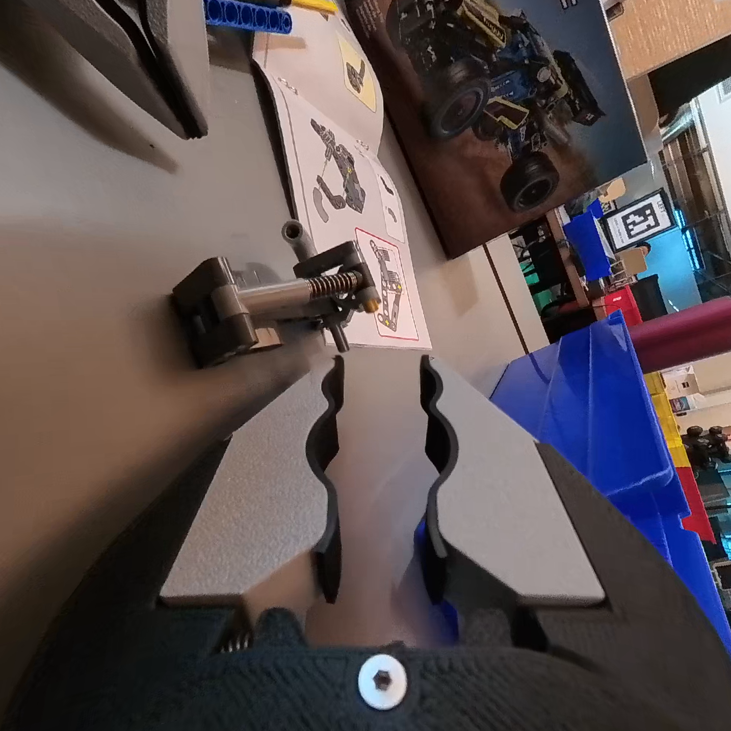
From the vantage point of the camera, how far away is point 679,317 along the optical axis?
453mm

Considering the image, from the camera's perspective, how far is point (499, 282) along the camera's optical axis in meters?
0.472

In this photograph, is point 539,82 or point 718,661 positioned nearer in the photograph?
point 718,661

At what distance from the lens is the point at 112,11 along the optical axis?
0.363ft

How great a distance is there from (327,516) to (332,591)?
0.054 feet

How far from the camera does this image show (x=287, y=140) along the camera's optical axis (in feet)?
0.627

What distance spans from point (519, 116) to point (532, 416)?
203 mm

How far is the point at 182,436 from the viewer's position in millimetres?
112

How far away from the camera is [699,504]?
1603 mm

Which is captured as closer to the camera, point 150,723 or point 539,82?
point 150,723

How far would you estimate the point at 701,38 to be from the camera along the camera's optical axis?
0.353 meters

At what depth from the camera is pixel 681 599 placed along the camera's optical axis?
5.8cm

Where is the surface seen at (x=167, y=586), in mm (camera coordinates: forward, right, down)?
(63, -31, 35)

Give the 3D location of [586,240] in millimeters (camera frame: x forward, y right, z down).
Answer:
(1552, 831, -456)

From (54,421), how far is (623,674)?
0.112 meters

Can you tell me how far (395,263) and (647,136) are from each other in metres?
1.505

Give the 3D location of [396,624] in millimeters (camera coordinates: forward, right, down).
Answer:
(153, 12, 103)

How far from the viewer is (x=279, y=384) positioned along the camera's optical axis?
0.146 metres

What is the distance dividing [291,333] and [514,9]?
0.874 ft
